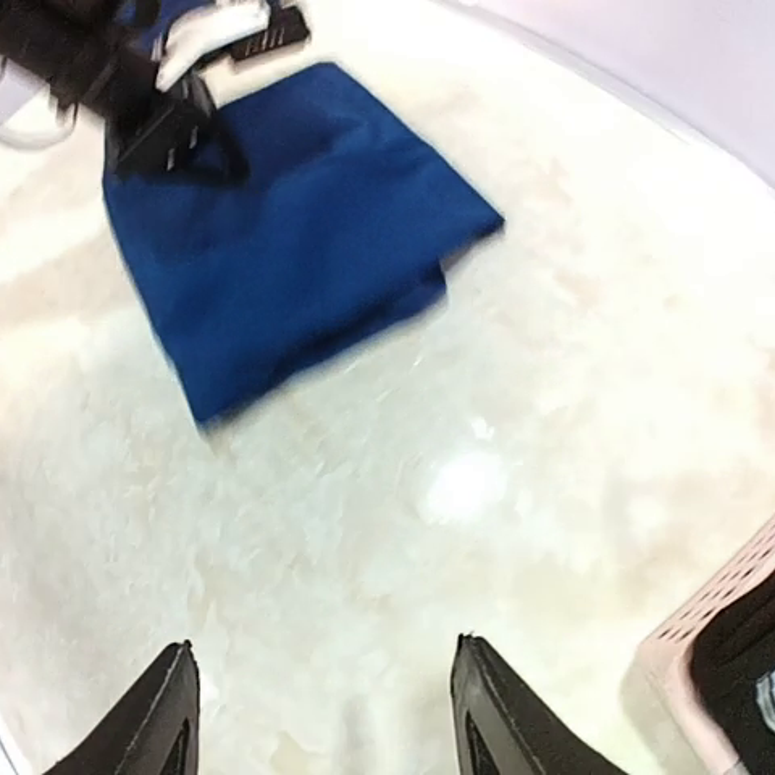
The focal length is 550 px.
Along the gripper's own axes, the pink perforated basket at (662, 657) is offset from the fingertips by 15.7 centimetres to the right, 10.9 centimetres down and 6.4 centimetres forward.
